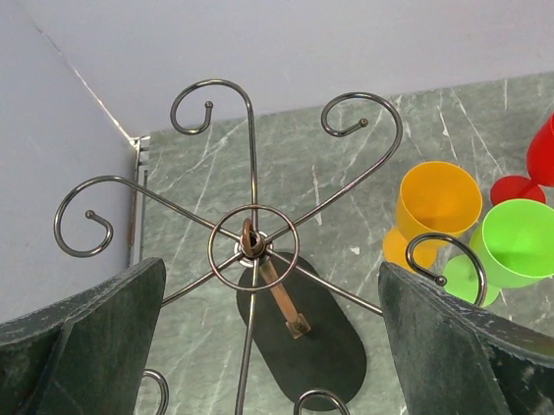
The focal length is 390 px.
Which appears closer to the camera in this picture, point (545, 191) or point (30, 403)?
point (30, 403)

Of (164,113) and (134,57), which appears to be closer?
(134,57)

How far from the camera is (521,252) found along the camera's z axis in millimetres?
437

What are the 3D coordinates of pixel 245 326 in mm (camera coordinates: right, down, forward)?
(-44, 165, 527)

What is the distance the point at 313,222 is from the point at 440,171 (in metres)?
0.210

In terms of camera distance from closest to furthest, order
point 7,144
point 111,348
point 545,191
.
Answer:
1. point 111,348
2. point 7,144
3. point 545,191

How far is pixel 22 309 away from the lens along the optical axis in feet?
1.232

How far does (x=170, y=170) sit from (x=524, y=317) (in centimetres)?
56.6

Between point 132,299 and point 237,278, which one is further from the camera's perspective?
point 237,278

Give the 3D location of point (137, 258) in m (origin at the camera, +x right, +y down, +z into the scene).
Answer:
(-0.221, 0.081, 0.602)

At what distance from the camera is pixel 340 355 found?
480mm

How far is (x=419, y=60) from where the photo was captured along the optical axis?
2.001 feet

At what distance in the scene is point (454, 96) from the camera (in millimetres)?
654

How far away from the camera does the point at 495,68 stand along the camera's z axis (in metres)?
0.639

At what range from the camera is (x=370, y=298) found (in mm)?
525

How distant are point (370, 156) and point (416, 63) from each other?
6.40 inches

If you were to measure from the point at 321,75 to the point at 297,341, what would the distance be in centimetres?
40.7

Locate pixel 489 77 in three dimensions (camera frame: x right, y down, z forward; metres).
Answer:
(0.360, -0.221, 0.656)

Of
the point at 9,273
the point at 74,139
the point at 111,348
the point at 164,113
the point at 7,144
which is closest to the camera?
the point at 111,348

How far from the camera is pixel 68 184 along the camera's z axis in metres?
0.490

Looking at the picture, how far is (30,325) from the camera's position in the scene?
0.082 metres

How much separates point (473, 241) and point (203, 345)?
0.365 metres

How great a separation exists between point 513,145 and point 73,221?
25.61 inches
